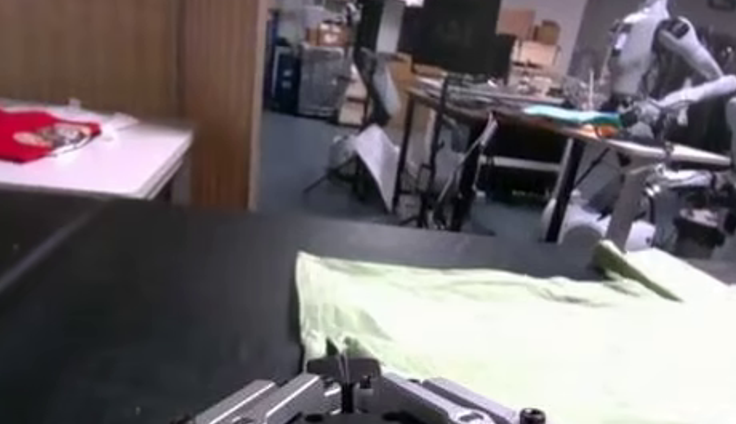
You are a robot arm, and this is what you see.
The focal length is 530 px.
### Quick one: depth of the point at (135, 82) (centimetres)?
Its depth is about 132.1 centimetres.

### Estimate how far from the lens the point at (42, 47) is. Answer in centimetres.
The camera is 121.1 centimetres from the point at (42, 47).

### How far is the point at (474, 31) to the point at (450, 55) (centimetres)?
Just about 12.7 centimetres.

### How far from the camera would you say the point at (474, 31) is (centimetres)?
The camera is 219.7 centimetres from the point at (474, 31).

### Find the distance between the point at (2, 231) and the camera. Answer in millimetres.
472 millimetres or so.

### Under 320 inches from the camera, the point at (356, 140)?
Yes

